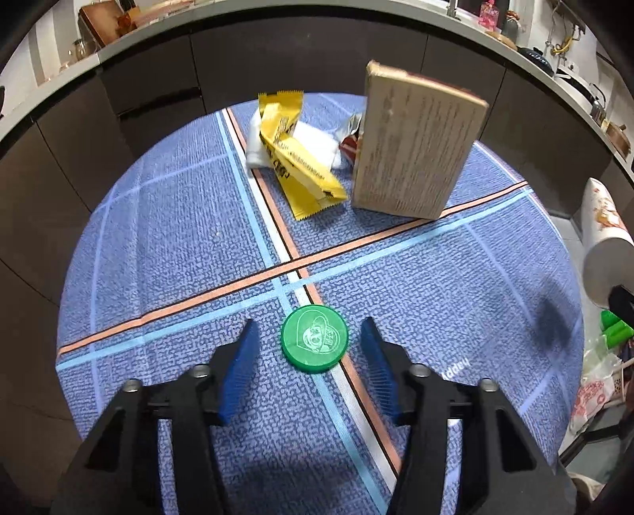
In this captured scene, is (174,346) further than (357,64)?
No

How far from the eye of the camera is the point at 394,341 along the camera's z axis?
0.131 metres

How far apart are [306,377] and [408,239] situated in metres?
0.119

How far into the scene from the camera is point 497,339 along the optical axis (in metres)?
0.126

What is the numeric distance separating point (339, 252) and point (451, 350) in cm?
9.8

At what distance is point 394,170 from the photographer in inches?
5.79

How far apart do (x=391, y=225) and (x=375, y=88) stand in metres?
0.101

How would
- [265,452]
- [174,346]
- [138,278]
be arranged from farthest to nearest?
[138,278] → [174,346] → [265,452]

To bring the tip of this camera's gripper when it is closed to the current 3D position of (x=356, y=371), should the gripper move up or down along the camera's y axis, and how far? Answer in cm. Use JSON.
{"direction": "down", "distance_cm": 2.2}

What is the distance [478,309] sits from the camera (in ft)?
0.457

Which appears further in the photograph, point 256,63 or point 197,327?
point 256,63

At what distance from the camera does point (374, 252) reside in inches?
6.41

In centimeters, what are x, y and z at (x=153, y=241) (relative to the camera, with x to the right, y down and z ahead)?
(-12.6, -2.0, 16.6)

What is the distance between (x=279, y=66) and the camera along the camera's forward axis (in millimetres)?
511

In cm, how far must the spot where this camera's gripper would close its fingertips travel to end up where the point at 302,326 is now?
0.8

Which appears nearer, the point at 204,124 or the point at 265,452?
the point at 265,452

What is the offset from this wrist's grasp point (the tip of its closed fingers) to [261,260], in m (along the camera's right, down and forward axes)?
(-0.032, -0.039, 0.027)

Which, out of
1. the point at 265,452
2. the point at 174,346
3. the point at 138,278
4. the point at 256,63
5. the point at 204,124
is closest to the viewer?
the point at 265,452

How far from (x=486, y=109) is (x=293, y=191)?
5.96 inches

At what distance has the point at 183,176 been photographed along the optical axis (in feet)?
0.687

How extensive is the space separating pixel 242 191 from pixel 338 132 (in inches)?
4.55

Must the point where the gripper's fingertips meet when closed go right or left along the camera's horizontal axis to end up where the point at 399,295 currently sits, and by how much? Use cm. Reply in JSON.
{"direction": "right", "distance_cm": 5.6}

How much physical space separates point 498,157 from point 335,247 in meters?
0.305

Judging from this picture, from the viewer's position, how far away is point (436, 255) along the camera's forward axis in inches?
6.40

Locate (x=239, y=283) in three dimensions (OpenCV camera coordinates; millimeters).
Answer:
(-45, 11, 149)

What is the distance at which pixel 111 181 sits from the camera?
1.921ft

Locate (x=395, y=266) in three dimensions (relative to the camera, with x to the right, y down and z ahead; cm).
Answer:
(5.7, 0.0, 15.7)
